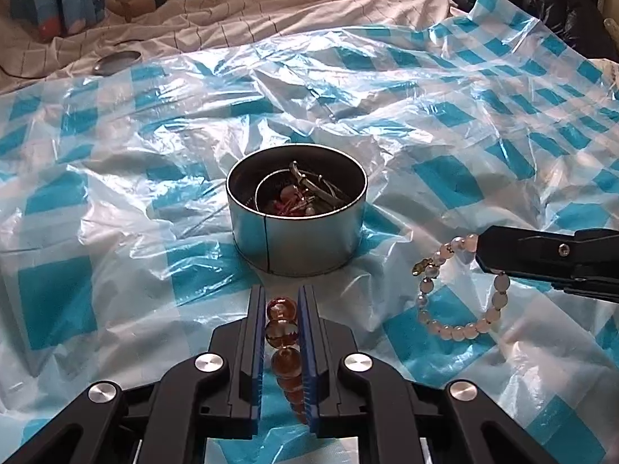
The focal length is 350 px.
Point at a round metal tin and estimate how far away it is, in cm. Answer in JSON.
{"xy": [296, 230], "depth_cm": 20.9}
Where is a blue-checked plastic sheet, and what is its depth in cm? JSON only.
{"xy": [54, 292], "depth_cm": 19.1}
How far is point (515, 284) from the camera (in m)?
0.202
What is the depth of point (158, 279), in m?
0.208
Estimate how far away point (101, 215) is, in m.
0.238
